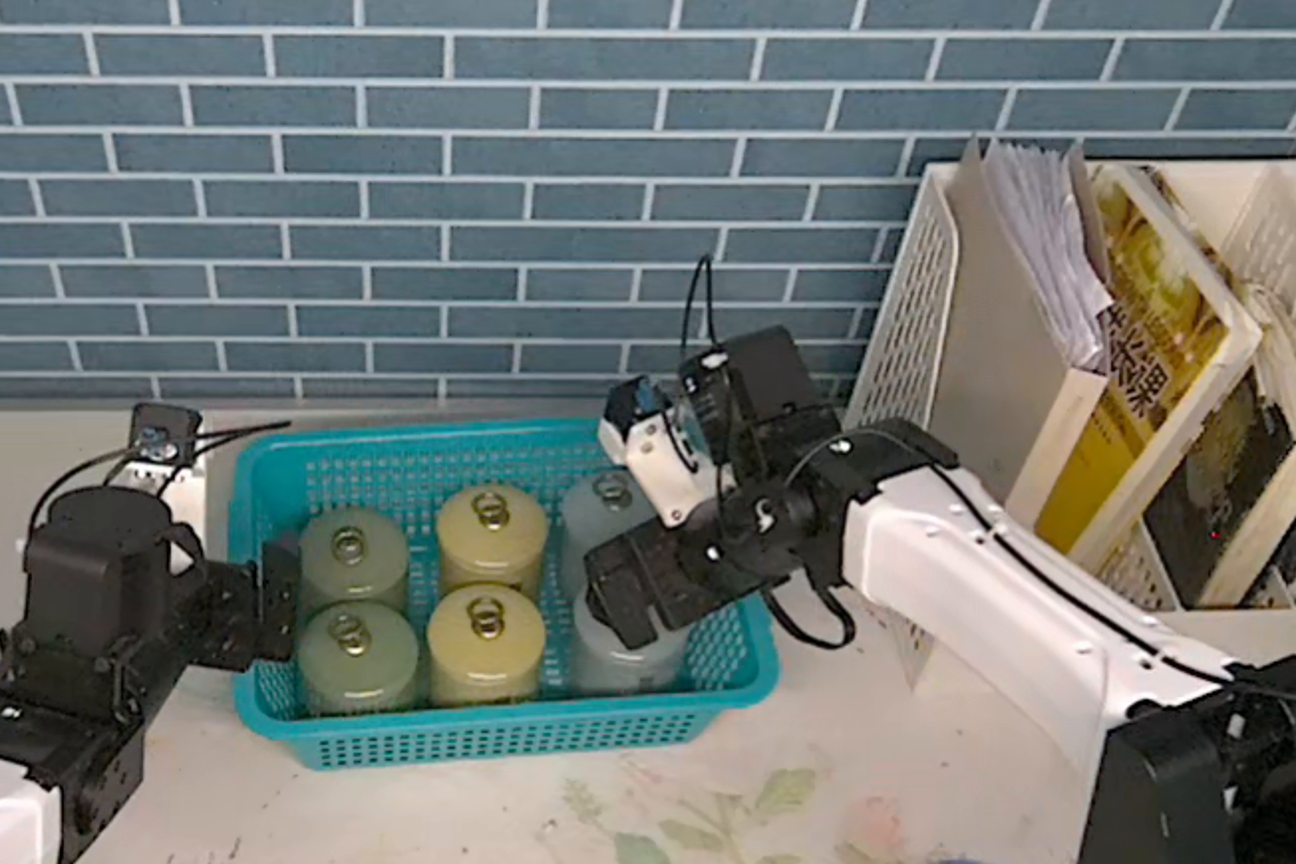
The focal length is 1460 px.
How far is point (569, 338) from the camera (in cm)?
122.8
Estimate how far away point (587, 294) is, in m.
1.19
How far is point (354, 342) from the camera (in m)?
1.23
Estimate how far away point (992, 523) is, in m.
0.65
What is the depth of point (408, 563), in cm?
102.8
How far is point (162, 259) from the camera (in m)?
1.16
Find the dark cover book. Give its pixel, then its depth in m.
(1265, 439), 0.954 m
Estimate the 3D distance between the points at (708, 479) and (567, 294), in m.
0.41
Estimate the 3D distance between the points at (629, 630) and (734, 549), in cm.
9.9
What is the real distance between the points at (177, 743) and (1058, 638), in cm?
62.6
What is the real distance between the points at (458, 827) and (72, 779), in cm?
41.7
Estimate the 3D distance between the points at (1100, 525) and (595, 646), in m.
0.38
